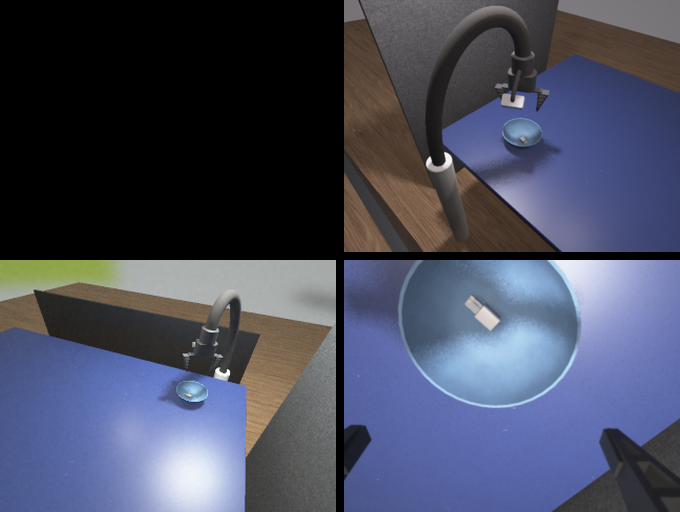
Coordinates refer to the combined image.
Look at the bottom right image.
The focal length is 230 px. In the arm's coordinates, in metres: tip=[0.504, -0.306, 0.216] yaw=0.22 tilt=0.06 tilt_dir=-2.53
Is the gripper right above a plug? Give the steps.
Plug: pixel (483, 312)
Where the gripper would land: (508, 318)
Error right in the image ≈ -0.025 m
Error up in the image ≈ 0.010 m
Image right, in the arm's axes = (cos(yaw), sin(yaw)) = (cos(0.22), sin(0.22)) = (0.976, 0.218)
Image up, in the arm's axes = (-sin(yaw), cos(yaw)) = (-0.218, 0.976)
Move = error right * image right + error up * image up = -0.025 * (0.976, 0.218) + 0.010 * (-0.218, 0.976) = (-0.027, 0.004) m
New position = tip + move = (0.504, -0.306) + (-0.027, 0.004) = (0.477, -0.302) m
Length of the move = sqrt((-0.027)^2 + 0.004^2) = 0.027 m
Lined up (within 0.02 m)? 0.027 >= 0.02, so no
